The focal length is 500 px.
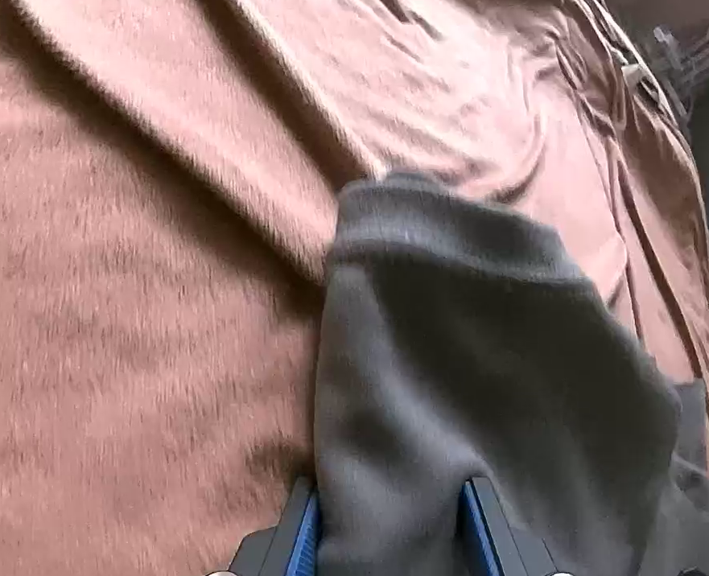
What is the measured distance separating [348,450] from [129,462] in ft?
0.158

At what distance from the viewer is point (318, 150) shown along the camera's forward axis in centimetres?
15.8

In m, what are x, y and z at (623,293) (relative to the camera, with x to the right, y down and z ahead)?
(0.172, -0.001, 0.287)

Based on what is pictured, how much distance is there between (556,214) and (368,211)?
0.172 m

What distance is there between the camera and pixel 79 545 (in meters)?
0.076

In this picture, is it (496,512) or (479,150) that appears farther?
(479,150)

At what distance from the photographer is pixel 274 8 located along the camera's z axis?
0.176 meters

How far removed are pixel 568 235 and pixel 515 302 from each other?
0.156 m

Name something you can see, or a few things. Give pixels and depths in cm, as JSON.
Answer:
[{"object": "brown blanket", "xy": [61, 246], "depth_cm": 9.6}, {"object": "grey garment", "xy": [464, 366], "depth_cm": 12.6}]

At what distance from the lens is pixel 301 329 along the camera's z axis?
0.425 ft

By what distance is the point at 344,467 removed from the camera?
0.104m

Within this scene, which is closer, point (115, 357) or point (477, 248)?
point (115, 357)

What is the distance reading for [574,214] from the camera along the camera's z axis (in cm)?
27.9

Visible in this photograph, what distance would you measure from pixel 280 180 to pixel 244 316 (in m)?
0.044

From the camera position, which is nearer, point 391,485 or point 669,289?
point 391,485

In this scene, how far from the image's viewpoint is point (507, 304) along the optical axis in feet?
0.427

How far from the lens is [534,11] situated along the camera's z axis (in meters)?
0.357

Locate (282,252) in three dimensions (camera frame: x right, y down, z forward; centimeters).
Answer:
(-1.9, -1.0, 13.4)
